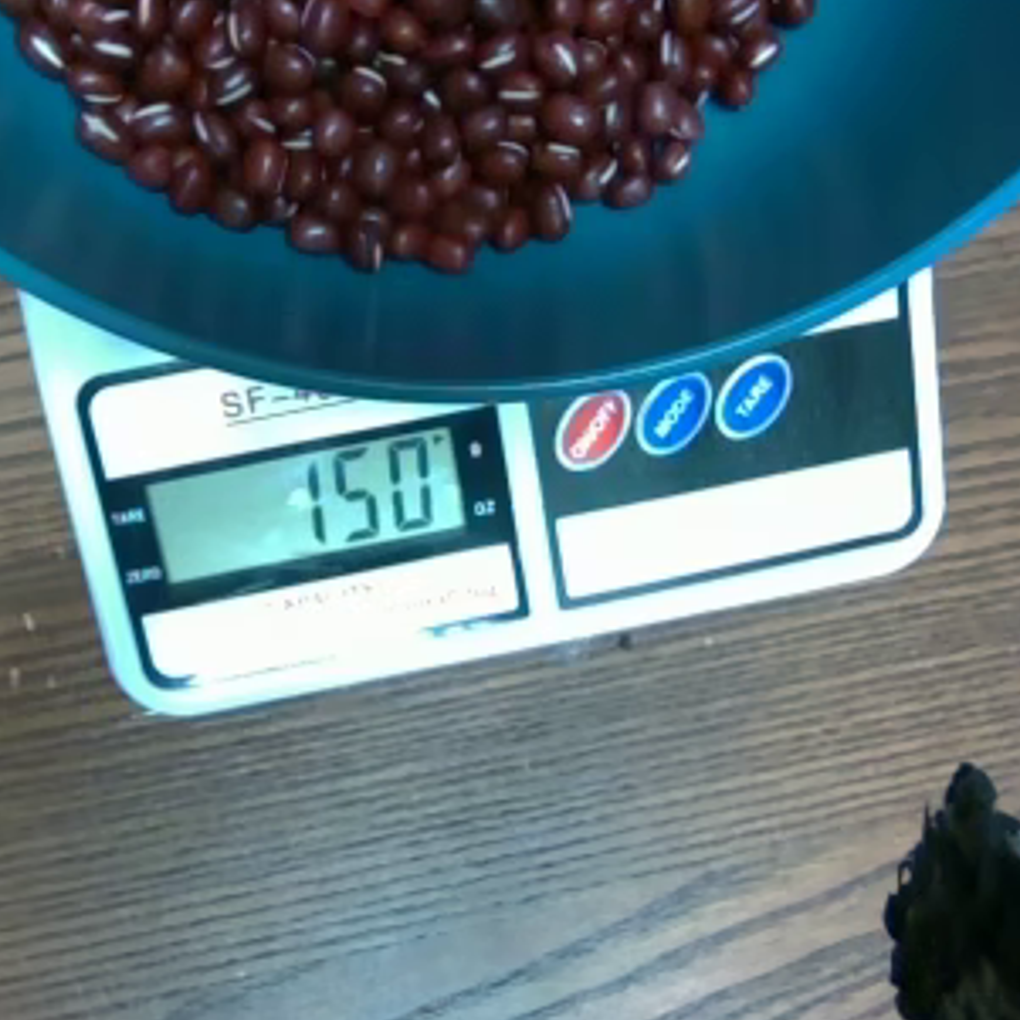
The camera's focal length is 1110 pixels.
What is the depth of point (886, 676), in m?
0.22
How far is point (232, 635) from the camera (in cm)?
19.3
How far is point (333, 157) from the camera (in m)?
0.15
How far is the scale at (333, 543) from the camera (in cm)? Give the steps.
True span ≈ 15.3 cm
Edges: (68, 507), (938, 484)
Span in pixels = √((938 - 68)² + (507 - 484)²) = 870 px
Distance = focal length × true span / span in pixels = 1110 × 15.3 / 870 = 19.5 cm
